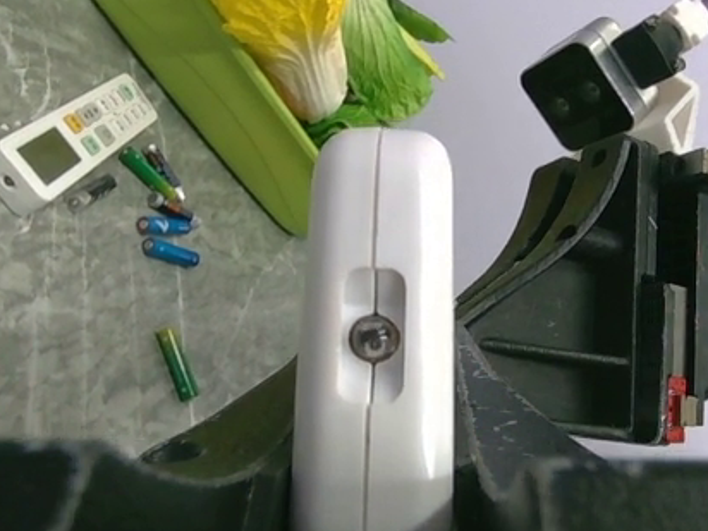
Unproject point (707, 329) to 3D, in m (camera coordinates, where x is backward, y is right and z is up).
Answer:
(-0.199, 0.110, -0.020)

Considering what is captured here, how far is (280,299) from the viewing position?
55.6 centimetres

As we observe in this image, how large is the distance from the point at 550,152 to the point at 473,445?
30.91 inches

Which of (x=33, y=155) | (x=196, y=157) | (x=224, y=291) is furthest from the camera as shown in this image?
(x=196, y=157)

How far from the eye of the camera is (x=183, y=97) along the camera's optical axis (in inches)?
20.64

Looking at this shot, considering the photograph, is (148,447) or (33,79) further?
(33,79)

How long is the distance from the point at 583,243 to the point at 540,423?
135 millimetres

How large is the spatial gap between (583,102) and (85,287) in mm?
266

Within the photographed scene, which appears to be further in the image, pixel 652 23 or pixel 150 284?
pixel 150 284

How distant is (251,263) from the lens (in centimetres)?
54.1

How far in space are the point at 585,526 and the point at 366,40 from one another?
0.587 metres

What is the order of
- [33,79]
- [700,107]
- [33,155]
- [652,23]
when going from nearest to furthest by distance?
1. [652,23]
2. [33,155]
3. [33,79]
4. [700,107]

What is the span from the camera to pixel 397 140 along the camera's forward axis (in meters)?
0.086

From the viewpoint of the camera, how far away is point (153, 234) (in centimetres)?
43.8

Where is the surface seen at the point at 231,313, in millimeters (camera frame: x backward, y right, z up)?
(-481, -84, -33)

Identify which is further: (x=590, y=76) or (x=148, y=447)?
(x=148, y=447)

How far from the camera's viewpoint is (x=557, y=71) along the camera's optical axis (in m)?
0.258

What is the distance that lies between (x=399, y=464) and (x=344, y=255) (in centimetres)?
2.5

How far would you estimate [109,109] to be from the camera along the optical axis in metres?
0.418

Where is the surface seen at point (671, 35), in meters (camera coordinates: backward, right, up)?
(-0.236, 0.118, 0.086)

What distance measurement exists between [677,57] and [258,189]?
0.394 meters

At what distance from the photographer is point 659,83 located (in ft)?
0.808

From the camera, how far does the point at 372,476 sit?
7.4cm
